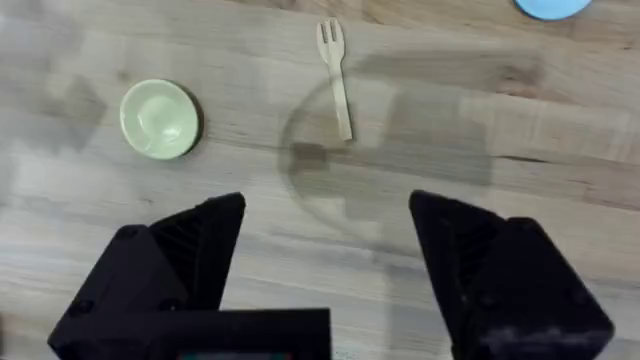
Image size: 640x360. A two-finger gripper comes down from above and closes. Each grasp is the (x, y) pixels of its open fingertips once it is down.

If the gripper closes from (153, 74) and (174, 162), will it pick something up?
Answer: Yes

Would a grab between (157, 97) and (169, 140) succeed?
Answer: No

